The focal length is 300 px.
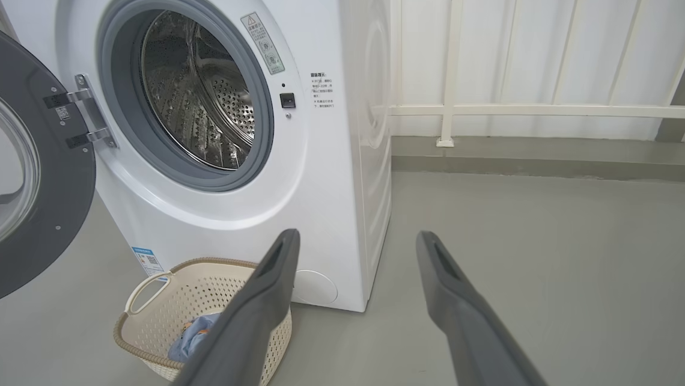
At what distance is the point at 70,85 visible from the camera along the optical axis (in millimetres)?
501

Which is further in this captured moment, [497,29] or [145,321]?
[497,29]

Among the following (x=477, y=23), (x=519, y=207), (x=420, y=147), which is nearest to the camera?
(x=519, y=207)

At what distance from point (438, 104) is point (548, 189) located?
1.603ft

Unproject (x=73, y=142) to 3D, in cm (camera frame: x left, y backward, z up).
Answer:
(46.1, -50.1, 8.7)

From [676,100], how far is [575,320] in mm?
943

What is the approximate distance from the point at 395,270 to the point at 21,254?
2.278 ft

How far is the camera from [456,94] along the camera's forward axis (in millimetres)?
1123

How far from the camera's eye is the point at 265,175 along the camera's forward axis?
505 millimetres

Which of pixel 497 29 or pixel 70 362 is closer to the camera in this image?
pixel 70 362

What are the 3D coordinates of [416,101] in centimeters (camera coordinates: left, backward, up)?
(-29.5, -117.3, 36.3)

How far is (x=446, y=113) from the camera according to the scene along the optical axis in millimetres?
1136

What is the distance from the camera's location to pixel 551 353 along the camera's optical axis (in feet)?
1.636

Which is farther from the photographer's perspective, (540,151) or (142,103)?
(540,151)

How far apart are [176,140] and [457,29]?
3.059 feet

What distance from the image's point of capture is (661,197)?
85.1 cm

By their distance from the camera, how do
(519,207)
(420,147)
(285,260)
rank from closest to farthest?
(285,260) < (519,207) < (420,147)

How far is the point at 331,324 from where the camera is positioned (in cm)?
60.5

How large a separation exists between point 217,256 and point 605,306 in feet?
2.583

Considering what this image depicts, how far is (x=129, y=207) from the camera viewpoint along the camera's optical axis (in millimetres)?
620

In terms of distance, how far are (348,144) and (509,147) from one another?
37.79 inches

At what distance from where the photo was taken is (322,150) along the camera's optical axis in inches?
16.99

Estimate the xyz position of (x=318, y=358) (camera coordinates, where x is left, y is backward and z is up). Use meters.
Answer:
(0.044, -0.546, -0.302)
